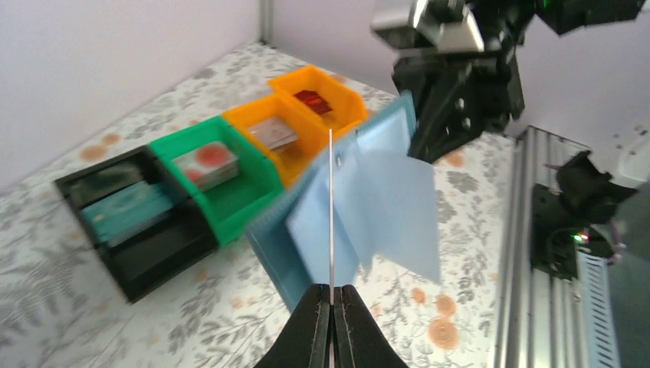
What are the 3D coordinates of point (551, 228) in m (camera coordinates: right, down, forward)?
(0.376, 0.075, 0.549)

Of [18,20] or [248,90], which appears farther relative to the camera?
[248,90]

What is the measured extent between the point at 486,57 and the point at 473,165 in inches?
18.08

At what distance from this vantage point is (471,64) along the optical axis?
253 millimetres

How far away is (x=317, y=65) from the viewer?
85.7 centimetres

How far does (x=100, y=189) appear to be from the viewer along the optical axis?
1.484 ft

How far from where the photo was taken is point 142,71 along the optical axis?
0.62m

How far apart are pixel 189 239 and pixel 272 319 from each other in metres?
0.17

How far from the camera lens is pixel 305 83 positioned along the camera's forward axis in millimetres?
691

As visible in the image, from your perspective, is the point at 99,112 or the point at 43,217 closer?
the point at 43,217

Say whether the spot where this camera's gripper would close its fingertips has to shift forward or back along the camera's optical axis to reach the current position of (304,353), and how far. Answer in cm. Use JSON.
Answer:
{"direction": "back", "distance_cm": 3.8}

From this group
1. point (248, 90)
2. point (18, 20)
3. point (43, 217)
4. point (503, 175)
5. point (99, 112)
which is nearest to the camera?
point (18, 20)

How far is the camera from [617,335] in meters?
0.46

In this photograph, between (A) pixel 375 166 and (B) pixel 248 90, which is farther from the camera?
(B) pixel 248 90

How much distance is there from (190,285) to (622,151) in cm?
59.7

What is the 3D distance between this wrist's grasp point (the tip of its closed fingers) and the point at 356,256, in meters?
0.13

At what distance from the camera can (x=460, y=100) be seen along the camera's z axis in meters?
0.26

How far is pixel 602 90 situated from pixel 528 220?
35.1cm

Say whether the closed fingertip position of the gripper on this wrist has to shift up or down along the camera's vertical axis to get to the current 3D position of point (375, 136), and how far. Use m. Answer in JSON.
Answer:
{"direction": "up", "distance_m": 0.066}

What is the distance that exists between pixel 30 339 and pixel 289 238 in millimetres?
383

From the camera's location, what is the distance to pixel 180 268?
1.347 feet

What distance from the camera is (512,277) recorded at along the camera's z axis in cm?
50.6

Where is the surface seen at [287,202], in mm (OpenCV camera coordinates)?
(-22, 10, 184)

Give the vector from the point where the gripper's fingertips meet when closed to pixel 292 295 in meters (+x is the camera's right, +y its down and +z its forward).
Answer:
(-0.021, 0.031, 0.096)

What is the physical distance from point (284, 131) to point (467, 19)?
39.9 centimetres

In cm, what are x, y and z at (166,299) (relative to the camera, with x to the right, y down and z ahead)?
(-20.0, 14.6, 41.3)

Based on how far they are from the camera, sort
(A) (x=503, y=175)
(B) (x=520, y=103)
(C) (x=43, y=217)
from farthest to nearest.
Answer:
(A) (x=503, y=175), (C) (x=43, y=217), (B) (x=520, y=103)
